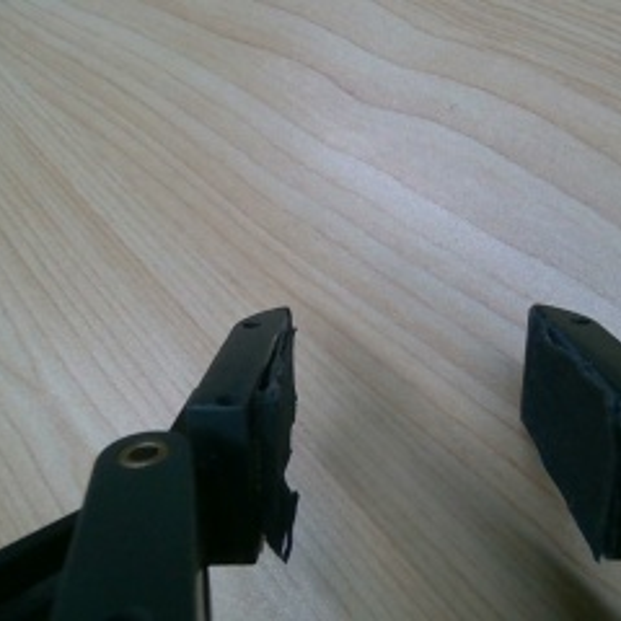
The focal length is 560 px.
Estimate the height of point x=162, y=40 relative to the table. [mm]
Its height is 0 mm.

